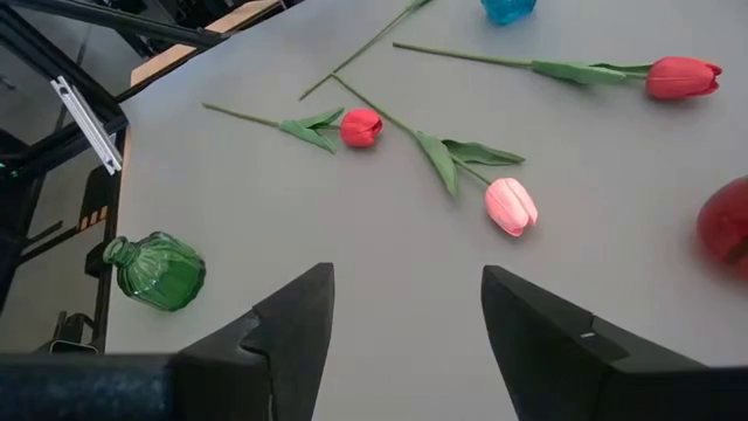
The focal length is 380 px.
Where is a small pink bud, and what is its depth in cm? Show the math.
Position in the image: (510, 206)
Opposite edges: (492, 182), (524, 225)
Size in the image = √((524 - 492)² + (225 - 182)²) = 54 px
Physical size ≈ 4.2 cm
Depth = focal length × physical size / size in the image = 380 × 4.2 / 54 = 29.6 cm
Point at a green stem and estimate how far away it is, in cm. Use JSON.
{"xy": [261, 121], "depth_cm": 49.0}
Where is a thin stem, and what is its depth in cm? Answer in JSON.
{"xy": [461, 163], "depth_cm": 34.2}
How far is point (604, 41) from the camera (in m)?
0.371
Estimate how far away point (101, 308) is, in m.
0.414
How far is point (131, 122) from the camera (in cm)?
61.6
